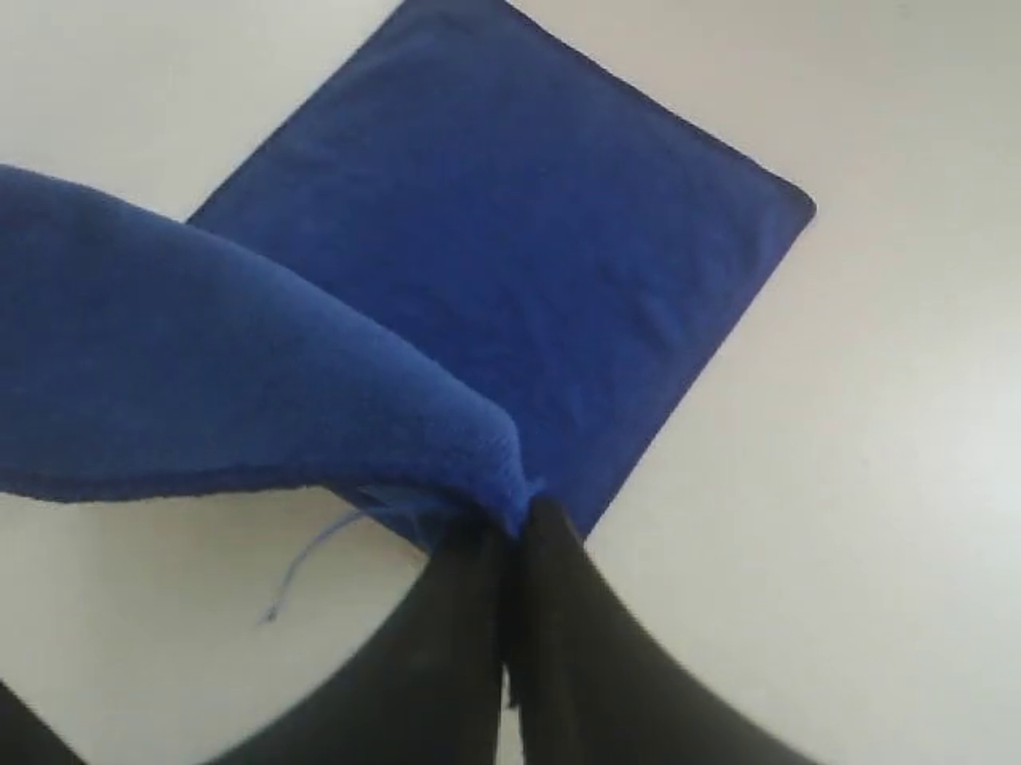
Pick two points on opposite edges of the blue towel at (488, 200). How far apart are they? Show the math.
Actual size ≈ 29.1 cm
Edge pixels: (332, 76), (700, 369)
Size in pixels = sqrt((700 - 332)^2 + (369 - 76)^2) = 470 px
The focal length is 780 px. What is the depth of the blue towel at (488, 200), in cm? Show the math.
Depth = focal length * actual size / size in pixels = 780 * 29.1 / 470 = 48.3 cm
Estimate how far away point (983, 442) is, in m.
0.451
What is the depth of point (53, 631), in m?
0.400
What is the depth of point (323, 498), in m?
0.425
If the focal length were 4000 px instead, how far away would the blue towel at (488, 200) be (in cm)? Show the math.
Depth = focal length * actual size / size in pixels = 4000 * 29.1 / 470 = 247.7 cm
